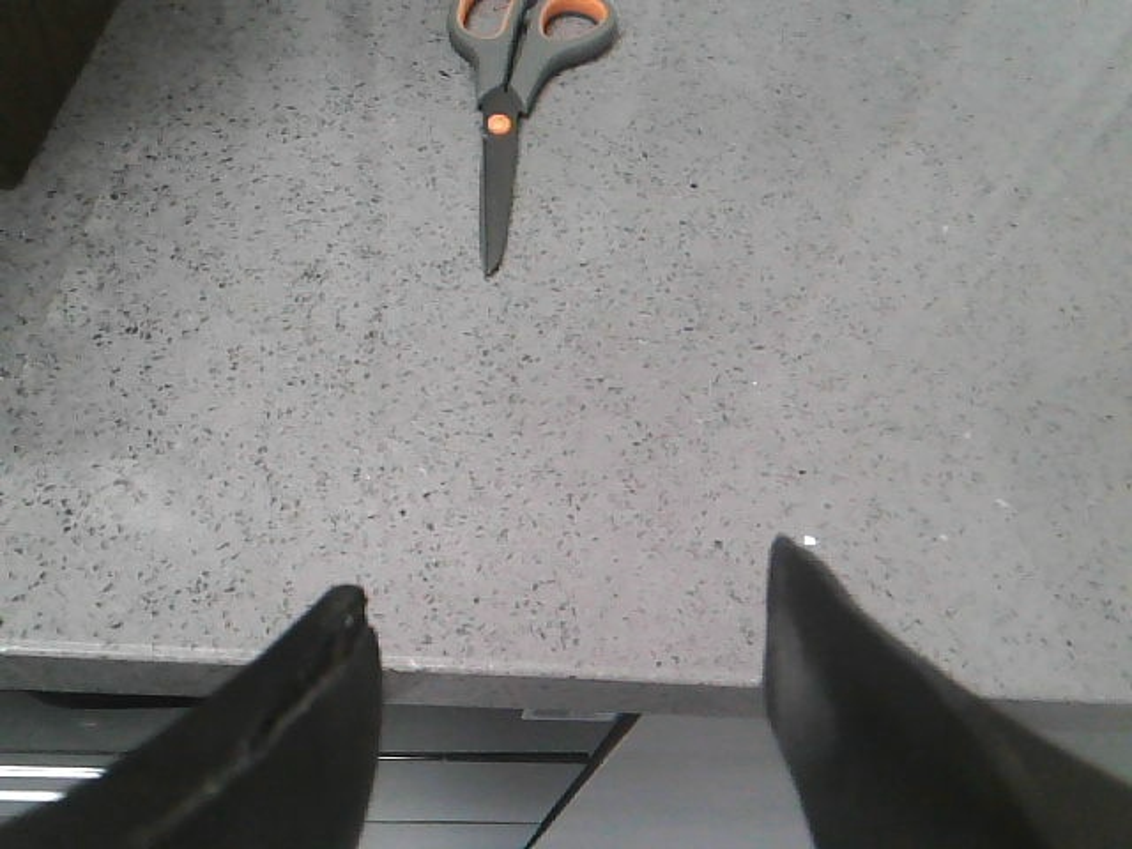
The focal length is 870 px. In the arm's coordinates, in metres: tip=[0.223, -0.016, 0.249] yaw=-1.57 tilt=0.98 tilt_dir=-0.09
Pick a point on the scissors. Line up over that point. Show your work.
Scissors: at (513, 61)
Where the gripper would land: (520, 834)
Gap right in the picture ≈ -0.009 m
Gap up in the picture ≈ 0.321 m
Picture right, in the arm's axes = (cos(yaw), sin(yaw)) = (cos(-1.57), sin(-1.57)) = (0.001, -1.000)
Picture up, in the arm's axes = (-sin(yaw), cos(yaw)) = (1.000, 0.001)
Move = gap right · picture right + gap up · picture up = -0.009 · (0.001, -1.000) + 0.321 · (1.000, 0.001) = (0.321, 0.009) m
Goal = tip + move = (0.223, -0.016) + (0.321, 0.009) = (0.544, -0.007) m
Distance to move = √(0.321² + 0.009²) = 0.321 m
Already lined up (within 0.02 m)? 0.321 ≥ 0.02, so no
